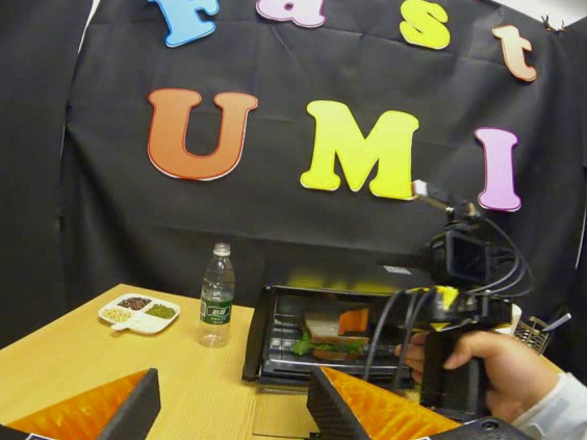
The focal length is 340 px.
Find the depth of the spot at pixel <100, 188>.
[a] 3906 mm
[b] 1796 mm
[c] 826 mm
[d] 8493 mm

[c] 826 mm

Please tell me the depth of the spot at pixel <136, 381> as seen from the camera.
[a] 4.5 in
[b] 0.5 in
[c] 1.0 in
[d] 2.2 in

[a] 4.5 in

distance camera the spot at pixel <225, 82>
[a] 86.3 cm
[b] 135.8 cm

[a] 86.3 cm

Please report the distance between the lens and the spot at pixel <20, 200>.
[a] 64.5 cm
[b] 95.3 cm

[a] 64.5 cm

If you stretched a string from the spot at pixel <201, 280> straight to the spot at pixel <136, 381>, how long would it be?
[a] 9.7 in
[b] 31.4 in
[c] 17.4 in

[b] 31.4 in

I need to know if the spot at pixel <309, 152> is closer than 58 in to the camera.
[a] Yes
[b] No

[a] Yes

